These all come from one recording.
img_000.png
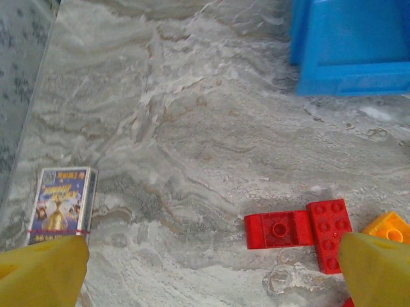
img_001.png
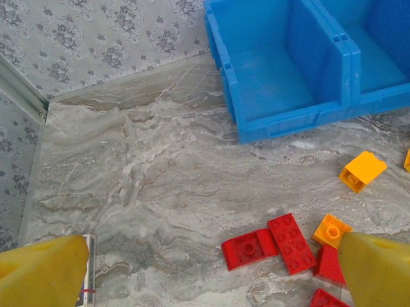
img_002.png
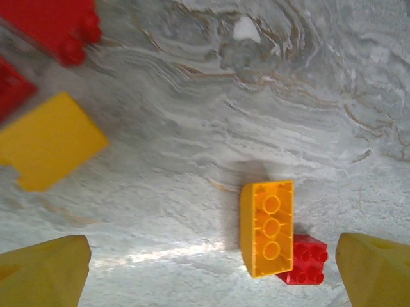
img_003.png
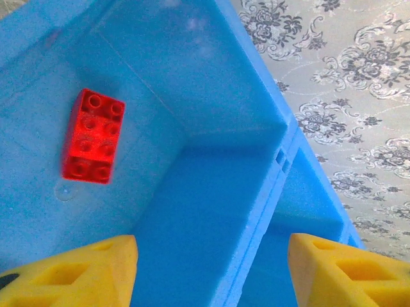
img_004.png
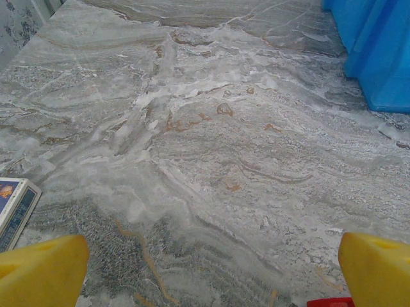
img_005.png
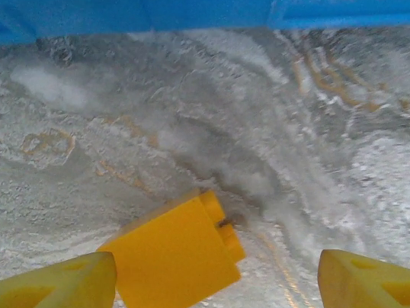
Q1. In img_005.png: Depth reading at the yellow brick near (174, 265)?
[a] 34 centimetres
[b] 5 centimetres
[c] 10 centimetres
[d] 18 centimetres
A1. c

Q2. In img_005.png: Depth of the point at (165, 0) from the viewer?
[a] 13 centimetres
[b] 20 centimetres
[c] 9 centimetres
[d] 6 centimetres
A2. c

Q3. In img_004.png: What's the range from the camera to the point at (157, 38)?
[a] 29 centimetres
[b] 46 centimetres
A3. a

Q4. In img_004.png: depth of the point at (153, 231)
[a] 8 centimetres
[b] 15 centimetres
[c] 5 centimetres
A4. b

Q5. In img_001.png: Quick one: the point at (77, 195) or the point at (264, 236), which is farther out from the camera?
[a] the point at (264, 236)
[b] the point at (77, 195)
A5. b

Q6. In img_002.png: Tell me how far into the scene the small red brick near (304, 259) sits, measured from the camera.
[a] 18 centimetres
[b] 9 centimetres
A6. a

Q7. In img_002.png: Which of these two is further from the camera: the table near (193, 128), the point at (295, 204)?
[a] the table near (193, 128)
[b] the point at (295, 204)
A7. b

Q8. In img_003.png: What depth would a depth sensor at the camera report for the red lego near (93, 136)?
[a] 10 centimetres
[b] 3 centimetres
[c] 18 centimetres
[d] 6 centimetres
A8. c

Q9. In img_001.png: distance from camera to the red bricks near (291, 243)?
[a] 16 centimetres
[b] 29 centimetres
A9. b

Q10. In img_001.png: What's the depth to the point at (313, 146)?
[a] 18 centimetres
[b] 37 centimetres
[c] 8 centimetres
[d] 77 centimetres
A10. b

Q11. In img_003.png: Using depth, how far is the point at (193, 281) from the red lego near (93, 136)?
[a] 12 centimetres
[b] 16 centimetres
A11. a

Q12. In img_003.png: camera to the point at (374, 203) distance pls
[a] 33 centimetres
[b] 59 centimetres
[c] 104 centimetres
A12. a

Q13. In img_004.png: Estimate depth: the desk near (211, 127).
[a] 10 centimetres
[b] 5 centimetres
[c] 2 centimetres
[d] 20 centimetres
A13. d

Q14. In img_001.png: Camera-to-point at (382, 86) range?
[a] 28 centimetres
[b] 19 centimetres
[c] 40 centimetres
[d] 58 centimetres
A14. c

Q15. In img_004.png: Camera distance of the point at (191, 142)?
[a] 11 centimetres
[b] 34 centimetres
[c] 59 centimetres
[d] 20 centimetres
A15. d

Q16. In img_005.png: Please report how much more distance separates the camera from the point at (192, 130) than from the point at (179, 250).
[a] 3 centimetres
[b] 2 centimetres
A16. a

